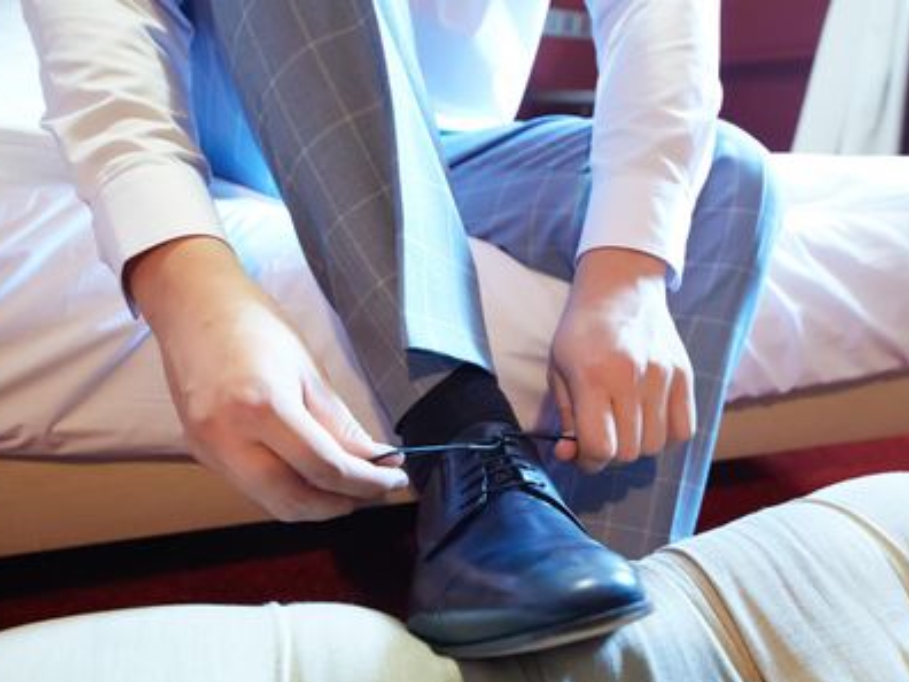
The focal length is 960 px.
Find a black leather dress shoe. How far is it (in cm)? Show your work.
Position in the image: (508, 556)
Edges: (423, 458), (579, 639)
Span in the image = √((579 − 423)² + (639 − 458)²) = 239 px
Physical span ≈ 12.5 cm
Depth = focal length × physical span / span in the image = 960 × 12.5 / 239 = 50.2 cm
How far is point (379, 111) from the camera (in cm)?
61.4
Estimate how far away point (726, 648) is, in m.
0.51
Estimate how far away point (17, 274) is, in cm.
68.2
